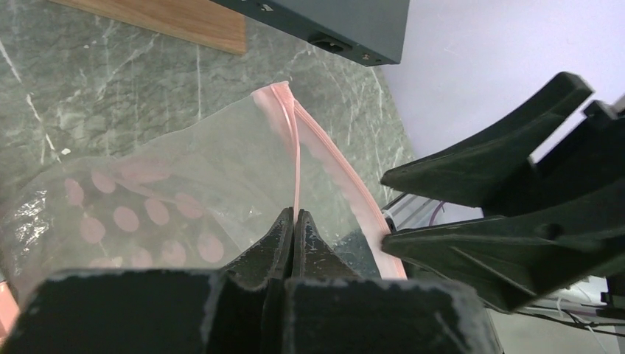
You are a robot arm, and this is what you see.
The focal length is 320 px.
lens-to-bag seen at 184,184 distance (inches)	15.2
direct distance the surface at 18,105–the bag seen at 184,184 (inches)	6.8
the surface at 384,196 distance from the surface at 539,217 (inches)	19.0
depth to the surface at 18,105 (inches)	12.0
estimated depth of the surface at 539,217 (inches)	5.6
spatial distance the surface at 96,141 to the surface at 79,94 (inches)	2.1
